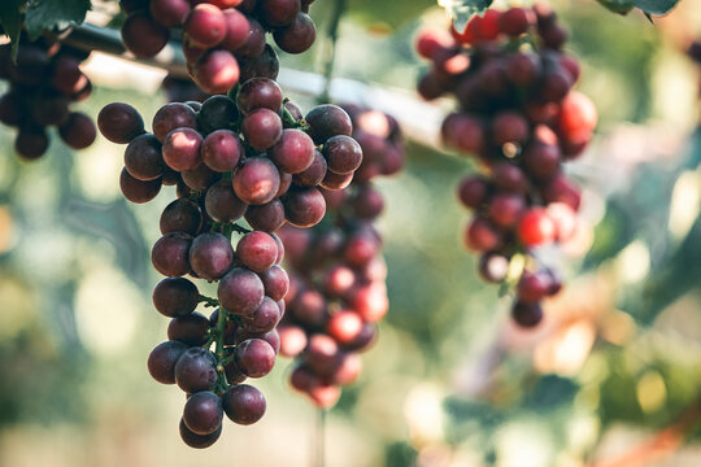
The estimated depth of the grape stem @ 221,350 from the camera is 19.5in.
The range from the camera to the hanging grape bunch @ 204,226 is 19.9in.
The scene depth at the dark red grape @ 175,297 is 19.5in.
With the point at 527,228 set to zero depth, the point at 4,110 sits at -5.0in.
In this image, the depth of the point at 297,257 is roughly 29.6in.
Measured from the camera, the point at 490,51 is 29.7in away.
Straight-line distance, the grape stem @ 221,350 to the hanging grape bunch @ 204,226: 2.3in.
